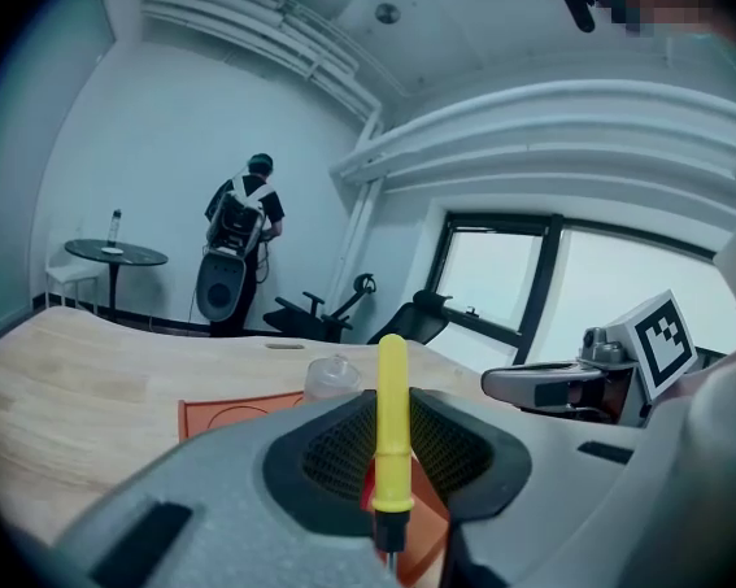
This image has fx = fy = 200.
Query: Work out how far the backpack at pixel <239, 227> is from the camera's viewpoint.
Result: From where the picture was taken, the backpack at pixel <239, 227> is about 1.16 metres away.
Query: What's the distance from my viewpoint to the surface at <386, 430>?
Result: The distance from the camera to the surface at <386, 430> comes out to 0.09 metres.
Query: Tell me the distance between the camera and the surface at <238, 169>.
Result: The surface at <238, 169> has a depth from the camera of 1.44 metres.
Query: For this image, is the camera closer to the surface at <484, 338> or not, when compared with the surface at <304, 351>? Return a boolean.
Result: false
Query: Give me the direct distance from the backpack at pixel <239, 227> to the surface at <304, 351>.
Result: The surface at <304, 351> lies at a distance from the backpack at pixel <239, 227> of about 1.08 metres.
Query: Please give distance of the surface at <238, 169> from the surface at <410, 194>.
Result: The estimated distance from the surface at <410, 194> to the surface at <238, 169> is 1.61 metres.
